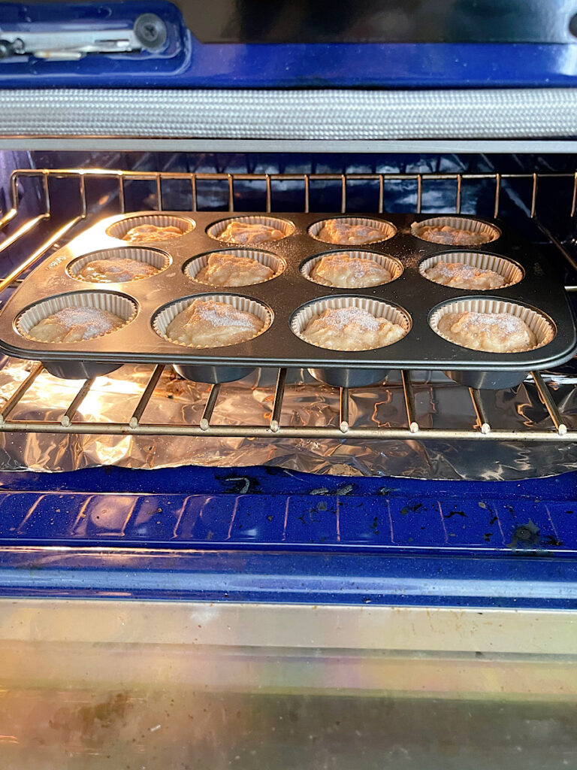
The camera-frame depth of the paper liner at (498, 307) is 603 mm.
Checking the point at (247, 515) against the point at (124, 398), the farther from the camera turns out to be the point at (124, 398).
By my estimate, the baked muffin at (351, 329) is 581 mm from the camera.
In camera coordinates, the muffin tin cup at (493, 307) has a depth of 605 mm.
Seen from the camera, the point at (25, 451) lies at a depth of 610 mm.
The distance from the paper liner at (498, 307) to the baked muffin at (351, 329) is 93 mm.
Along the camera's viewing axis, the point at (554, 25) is 395 mm out.
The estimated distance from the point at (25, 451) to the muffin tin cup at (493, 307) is 294 mm.
